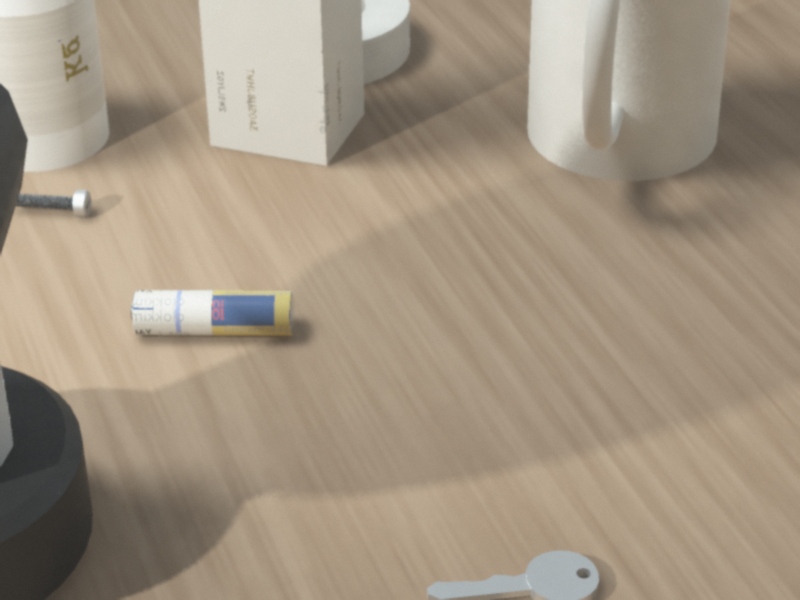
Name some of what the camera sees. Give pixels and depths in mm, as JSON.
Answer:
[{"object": "key", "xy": [535, 583], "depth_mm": 501}, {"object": "battery", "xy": [213, 313], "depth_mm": 590}]

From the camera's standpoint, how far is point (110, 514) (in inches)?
20.87

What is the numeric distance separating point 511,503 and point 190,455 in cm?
9.6

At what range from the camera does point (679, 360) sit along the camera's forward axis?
0.59 meters

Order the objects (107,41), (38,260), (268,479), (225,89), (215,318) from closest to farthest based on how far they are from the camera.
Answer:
(268,479), (215,318), (38,260), (225,89), (107,41)

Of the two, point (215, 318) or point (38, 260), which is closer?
point (215, 318)

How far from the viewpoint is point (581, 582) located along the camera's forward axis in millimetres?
501

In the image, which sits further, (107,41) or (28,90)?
(107,41)

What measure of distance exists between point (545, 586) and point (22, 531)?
13.8 cm

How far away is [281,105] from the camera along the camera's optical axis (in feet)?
2.21

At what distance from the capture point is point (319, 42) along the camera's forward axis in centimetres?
65.3

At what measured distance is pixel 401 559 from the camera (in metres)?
0.51

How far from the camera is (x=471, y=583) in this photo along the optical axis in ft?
1.65

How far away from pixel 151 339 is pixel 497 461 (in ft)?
0.41

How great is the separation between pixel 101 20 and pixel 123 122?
8.7 centimetres

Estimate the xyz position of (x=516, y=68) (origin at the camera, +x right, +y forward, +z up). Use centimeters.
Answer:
(4.6, 74.2, 9.2)

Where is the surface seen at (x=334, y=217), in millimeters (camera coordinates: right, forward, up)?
(-23, 655, 29)

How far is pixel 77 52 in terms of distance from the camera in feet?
2.18
